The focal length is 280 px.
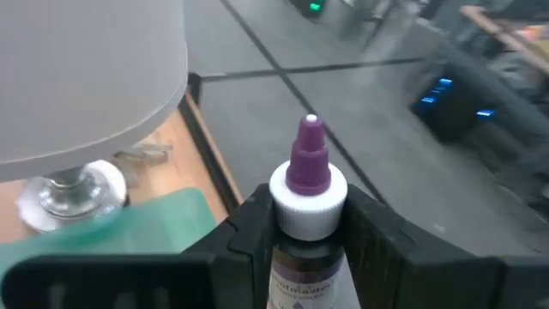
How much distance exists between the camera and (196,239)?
419 millimetres

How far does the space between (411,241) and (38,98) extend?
16.9cm

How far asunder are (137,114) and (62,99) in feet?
0.135

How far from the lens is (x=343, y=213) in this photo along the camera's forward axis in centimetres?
7.8

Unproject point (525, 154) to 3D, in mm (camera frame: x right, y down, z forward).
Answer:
(2271, 9, 2453)

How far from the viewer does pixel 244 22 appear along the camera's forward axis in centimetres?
267.7

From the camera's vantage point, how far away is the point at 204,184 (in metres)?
0.492

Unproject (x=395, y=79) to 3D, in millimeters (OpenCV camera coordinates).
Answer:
(1355, -810, 3024)

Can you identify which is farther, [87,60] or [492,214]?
[492,214]

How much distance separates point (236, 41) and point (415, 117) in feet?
6.029

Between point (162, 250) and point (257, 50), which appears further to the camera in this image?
point (257, 50)

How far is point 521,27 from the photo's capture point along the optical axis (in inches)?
86.29

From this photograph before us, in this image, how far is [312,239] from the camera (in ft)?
0.305

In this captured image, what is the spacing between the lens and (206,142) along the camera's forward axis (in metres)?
0.535

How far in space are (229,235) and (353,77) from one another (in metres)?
2.900

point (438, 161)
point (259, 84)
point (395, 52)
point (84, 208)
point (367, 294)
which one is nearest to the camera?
point (367, 294)

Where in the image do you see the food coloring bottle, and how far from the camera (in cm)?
[306, 193], 9.0 cm

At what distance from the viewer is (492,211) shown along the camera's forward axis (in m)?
2.171
